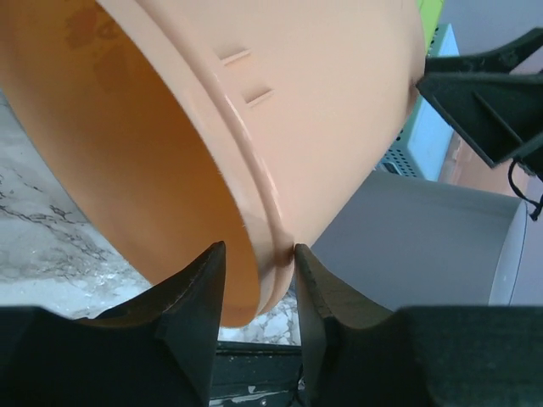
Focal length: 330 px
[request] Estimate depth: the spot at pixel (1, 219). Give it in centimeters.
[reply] 25.6 cm
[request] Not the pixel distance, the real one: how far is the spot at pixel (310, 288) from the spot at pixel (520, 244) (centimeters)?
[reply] 43.3 cm
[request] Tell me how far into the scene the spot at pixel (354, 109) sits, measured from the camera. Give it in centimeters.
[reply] 16.7 cm
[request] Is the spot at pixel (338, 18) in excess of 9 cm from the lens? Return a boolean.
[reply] true
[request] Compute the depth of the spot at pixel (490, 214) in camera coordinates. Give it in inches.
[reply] 14.0 in
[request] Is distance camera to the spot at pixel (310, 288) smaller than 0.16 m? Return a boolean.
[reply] true
